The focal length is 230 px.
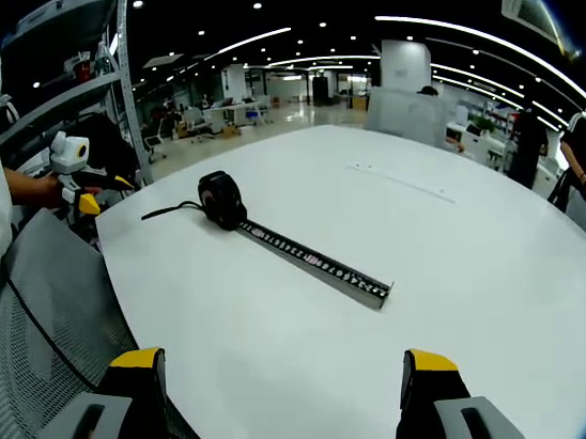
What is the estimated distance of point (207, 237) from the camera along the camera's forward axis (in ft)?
1.083

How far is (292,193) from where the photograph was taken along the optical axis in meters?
0.429

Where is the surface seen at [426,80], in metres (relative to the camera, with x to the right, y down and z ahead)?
(2.535, -2.714, 3.177)

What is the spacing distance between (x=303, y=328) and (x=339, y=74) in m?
6.396

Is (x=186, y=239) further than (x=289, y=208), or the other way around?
(x=289, y=208)

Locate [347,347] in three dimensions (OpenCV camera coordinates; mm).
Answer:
(51, 116, 180)

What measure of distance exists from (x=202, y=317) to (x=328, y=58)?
6495 millimetres

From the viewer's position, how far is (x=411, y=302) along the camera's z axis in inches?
8.46

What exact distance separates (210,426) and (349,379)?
125mm

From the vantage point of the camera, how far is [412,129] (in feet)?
3.267

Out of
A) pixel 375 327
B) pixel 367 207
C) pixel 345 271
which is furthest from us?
pixel 367 207

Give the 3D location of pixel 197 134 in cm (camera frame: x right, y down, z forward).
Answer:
(-218.1, -202.3, 466.3)

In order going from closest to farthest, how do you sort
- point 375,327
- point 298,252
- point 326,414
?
1. point 326,414
2. point 375,327
3. point 298,252

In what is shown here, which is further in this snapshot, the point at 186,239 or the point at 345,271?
the point at 186,239

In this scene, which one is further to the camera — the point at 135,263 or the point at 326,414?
the point at 135,263

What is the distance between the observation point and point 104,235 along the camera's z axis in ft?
1.233

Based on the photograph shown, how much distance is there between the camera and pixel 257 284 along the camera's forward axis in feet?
0.819

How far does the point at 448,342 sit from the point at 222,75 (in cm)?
638.1

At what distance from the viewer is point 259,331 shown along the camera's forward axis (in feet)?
0.652

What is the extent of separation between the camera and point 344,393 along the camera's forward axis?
143mm

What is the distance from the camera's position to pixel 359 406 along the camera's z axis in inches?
5.17

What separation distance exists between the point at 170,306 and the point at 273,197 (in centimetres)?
26.8

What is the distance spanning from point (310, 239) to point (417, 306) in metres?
0.167
